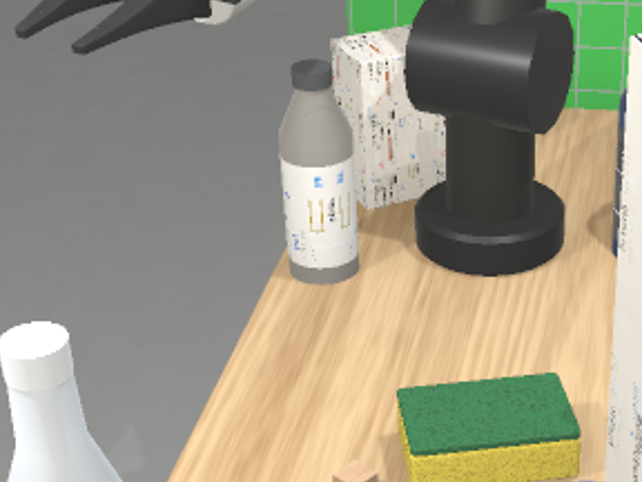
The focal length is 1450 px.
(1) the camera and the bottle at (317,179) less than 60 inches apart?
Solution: Yep
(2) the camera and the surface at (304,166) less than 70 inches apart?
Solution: Yep
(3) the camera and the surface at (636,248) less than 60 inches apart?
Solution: Yep
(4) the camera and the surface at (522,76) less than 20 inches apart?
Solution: Nope
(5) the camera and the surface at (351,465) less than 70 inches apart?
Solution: Yep
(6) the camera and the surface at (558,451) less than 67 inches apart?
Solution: Yep
